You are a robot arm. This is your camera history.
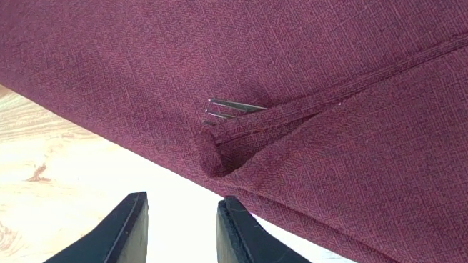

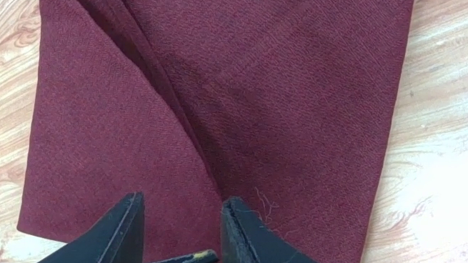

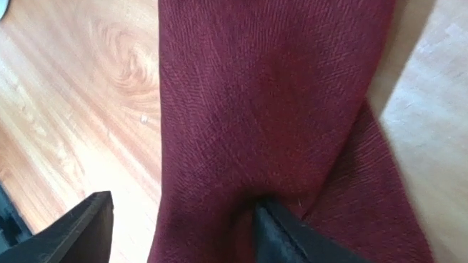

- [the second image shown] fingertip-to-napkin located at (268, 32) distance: 16 centimeters
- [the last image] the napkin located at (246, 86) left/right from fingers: 2 centimeters right
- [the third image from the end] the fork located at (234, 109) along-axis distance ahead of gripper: 7 centimeters
